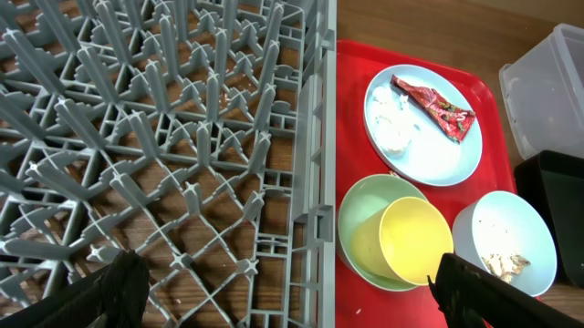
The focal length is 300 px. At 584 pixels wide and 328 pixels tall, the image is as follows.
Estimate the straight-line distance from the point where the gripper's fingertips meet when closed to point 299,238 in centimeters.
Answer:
22.7

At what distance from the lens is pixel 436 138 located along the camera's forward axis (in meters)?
0.419

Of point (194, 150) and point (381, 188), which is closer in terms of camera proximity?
point (194, 150)

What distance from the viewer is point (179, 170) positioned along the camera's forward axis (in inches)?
11.29

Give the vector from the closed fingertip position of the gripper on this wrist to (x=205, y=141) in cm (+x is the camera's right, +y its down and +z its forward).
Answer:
(-7.6, -5.4, 16.6)

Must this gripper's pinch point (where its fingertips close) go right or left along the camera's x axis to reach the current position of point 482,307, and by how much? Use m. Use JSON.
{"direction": "right", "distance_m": 0.048}

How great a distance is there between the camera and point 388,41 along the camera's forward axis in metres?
0.473

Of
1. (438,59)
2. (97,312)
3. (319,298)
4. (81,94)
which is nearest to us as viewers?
(97,312)

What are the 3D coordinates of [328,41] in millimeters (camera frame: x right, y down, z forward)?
(39, -134, 321)

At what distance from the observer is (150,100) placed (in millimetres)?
327

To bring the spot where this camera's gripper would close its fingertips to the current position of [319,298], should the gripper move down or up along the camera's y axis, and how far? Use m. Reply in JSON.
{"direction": "down", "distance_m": 0.065}

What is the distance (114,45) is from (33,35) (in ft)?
0.313

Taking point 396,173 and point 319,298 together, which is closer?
point 319,298

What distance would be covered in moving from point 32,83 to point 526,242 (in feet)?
1.957

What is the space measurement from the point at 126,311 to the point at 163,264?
8.52 inches

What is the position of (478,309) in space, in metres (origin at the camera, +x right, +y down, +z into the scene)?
(0.047, 0.037, 0.074)

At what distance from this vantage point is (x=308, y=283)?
24.9 centimetres

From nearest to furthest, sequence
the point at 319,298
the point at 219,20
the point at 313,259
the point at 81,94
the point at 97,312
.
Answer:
1. the point at 97,312
2. the point at 319,298
3. the point at 313,259
4. the point at 81,94
5. the point at 219,20

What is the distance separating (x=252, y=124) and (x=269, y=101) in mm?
60

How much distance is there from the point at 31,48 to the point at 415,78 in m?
0.447

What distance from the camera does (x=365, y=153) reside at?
383 millimetres

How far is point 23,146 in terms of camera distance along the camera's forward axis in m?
0.275

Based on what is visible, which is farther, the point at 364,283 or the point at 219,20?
the point at 219,20

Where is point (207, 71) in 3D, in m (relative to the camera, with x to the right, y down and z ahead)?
(-0.104, -0.114, 0.361)

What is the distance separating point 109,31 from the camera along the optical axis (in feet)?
0.931

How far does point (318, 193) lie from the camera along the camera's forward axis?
11.20 inches

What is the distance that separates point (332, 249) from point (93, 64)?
255 mm
